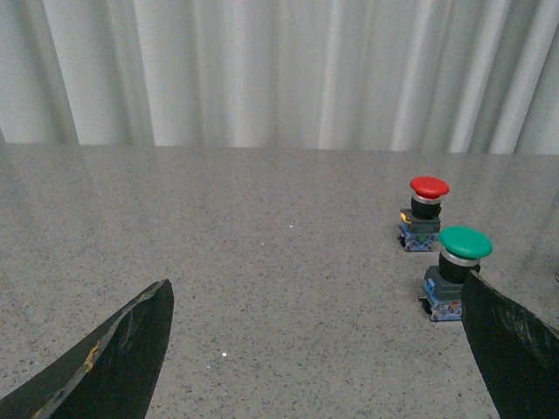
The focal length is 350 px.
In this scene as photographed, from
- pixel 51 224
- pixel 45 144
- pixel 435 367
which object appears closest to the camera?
pixel 435 367

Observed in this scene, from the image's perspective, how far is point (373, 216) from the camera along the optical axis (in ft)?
1.465

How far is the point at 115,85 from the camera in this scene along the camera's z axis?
65.4 cm

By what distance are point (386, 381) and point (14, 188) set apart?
0.555m

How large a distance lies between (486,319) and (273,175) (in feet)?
1.591

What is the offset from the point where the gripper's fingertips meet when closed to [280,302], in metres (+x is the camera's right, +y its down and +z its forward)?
(-0.007, 0.057, 0.209)

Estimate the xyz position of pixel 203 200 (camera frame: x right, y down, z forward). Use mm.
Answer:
(-105, -20, 481)

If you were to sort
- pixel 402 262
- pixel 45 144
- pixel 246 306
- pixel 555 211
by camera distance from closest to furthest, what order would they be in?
pixel 246 306 < pixel 402 262 < pixel 555 211 < pixel 45 144

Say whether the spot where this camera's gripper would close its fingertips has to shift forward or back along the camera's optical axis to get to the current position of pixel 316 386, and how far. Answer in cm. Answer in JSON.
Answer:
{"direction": "forward", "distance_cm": 13.8}

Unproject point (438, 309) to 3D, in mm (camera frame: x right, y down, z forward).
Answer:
(132, 79, 287)

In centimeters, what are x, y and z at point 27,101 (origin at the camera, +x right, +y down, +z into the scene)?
(-47.6, -21.4, 65.3)

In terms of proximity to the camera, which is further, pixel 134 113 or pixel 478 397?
pixel 134 113

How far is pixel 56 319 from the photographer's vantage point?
289 mm

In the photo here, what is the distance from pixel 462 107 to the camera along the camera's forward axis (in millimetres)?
638

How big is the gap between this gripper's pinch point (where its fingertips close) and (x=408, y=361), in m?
0.200

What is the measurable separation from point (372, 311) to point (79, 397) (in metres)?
0.274

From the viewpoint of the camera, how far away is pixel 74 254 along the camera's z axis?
1.209 ft

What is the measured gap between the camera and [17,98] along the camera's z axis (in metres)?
0.646

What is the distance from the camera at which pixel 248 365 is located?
254 millimetres

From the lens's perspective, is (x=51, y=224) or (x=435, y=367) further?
(x=51, y=224)

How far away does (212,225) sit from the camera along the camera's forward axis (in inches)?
16.68

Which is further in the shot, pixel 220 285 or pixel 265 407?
pixel 220 285

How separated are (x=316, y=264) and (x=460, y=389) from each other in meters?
0.164

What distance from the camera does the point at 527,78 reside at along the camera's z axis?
602 mm

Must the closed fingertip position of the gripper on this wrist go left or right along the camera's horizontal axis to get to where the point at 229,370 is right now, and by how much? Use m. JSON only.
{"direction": "left", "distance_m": 0.045}

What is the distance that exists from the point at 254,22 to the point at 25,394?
0.628 m

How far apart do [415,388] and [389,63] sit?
549mm
